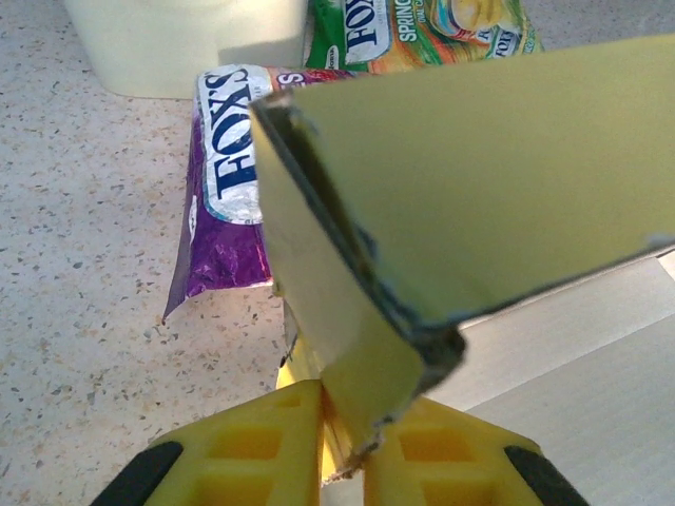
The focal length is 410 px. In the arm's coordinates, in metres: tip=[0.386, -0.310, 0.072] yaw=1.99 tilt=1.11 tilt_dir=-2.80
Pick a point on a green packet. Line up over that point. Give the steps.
Green packet: pixel (362, 36)
Going straight down, the gripper lands at: (343, 403)
Gap right in the image ≈ 0.016 m
Gap up in the image ≈ 0.232 m
Image right, in the arm's axes = (cos(yaw), sin(yaw)) = (cos(1.99), sin(1.99)) = (-0.407, 0.913)
Image up, in the arm's axes = (-sin(yaw), cos(yaw)) = (-0.913, -0.407)
Move = gap right × image right + gap up × image up = 0.016 × (-0.407, 0.913) + 0.232 × (-0.913, -0.407) = (-0.218, -0.080) m
Goal = tip + move = (0.386, -0.310) + (-0.218, -0.080) = (0.168, -0.390) m
Distance to move = √((-0.218)² + (-0.080)²) = 0.232 m
Already lined up (within 0.02 m)? 0.232 ≥ 0.02, so no
